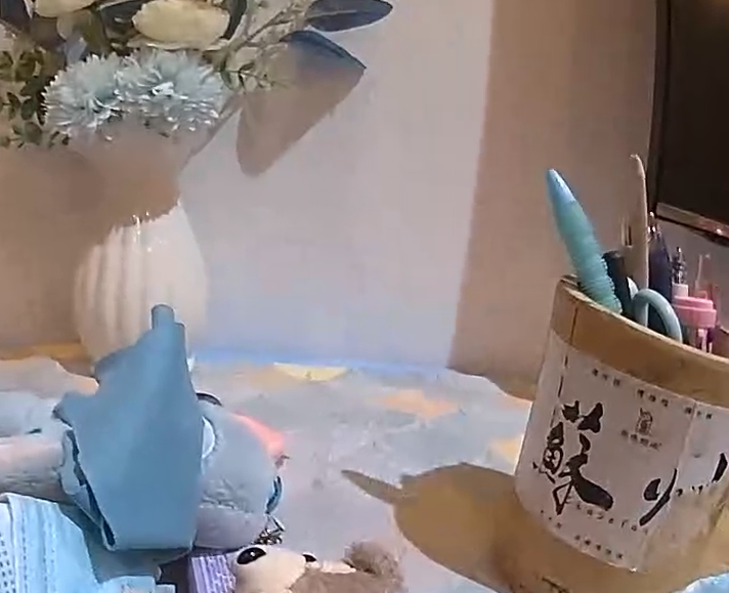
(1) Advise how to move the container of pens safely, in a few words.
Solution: Keep it upright and grip its sides.
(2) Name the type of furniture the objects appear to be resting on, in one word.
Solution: Table
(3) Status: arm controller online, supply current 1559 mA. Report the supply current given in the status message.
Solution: The supply current is 1559 mA.
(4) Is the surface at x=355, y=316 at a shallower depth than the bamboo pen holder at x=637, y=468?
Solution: no
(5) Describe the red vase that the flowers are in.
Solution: The vase is not red; it is white with a ribbed surface.
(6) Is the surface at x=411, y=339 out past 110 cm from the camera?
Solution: no
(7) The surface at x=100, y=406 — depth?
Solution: 18.0 cm
